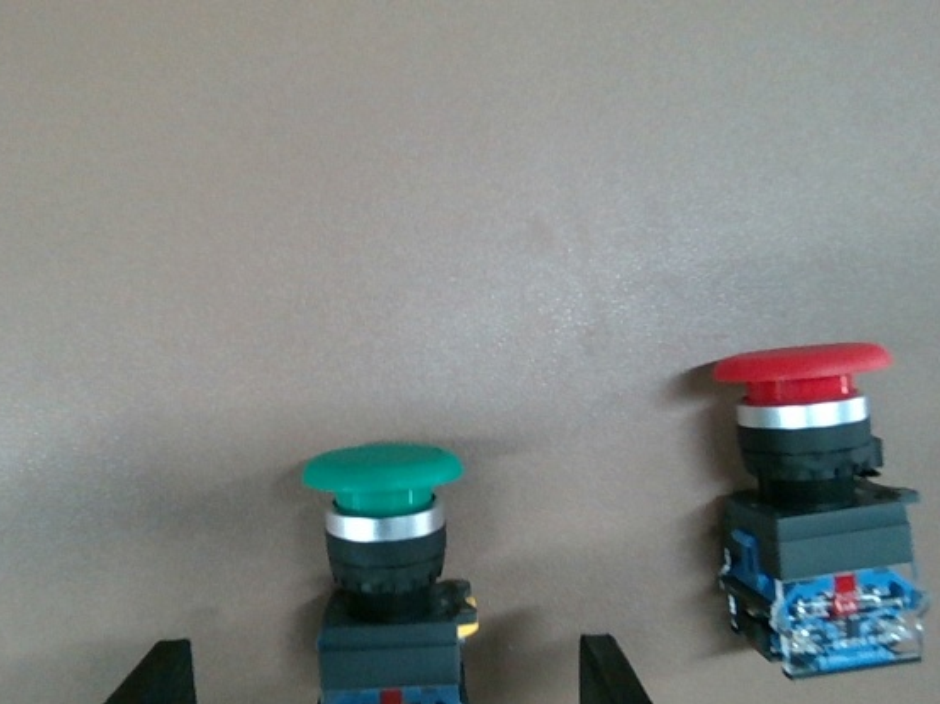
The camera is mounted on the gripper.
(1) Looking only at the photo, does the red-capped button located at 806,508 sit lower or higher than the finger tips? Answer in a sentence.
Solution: In the photo, the red-capped button located at 806,508 appears higher than the finger tips.
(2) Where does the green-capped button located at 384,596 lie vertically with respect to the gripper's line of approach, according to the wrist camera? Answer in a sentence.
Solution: The vertical component of the green-capped button located at 384,596's offset from the gripper axis, in the wrist image, is 0.7 in up.
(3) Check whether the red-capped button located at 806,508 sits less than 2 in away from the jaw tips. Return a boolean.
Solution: false
